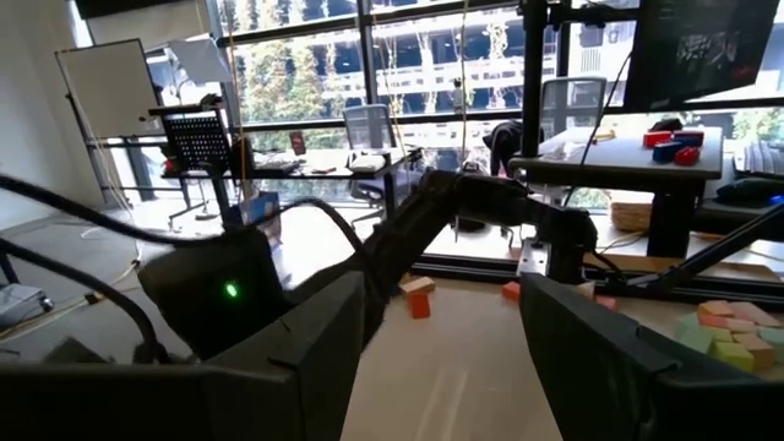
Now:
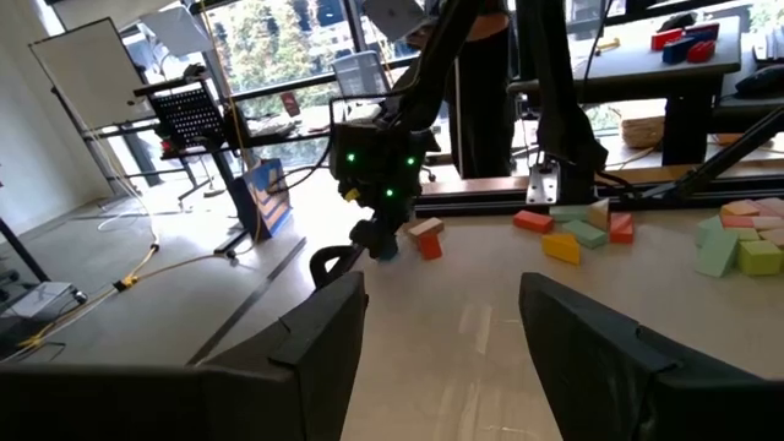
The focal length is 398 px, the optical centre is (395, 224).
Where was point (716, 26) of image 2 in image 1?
[701, 134]
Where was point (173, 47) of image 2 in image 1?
[193, 73]
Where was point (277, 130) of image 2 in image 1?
[281, 166]
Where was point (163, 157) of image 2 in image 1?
[164, 175]
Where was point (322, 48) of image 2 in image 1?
[334, 93]
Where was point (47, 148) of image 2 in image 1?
[47, 150]
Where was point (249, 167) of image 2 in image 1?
[246, 196]
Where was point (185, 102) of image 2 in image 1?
[197, 127]
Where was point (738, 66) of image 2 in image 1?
[719, 174]
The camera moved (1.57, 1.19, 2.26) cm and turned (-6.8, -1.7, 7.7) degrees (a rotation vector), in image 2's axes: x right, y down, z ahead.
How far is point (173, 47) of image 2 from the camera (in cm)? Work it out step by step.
In image 1: (193, 73)
Lens distortion: small
Corrected for the turn = (193, 73) rotated by (6.8, 1.7, -7.7) degrees = (176, 49)
Shift in x = 176 - 173 = 3 px, too small to triangulate
Depth ≈ 344.3 cm
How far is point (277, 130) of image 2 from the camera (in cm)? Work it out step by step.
In image 1: (281, 166)
Lens distortion: small
Corrected for the turn = (281, 166) rotated by (6.8, 1.7, -7.7) degrees = (281, 133)
Shift in x = 281 - 277 = 4 px, too small to triangulate
Depth ≈ 235.1 cm
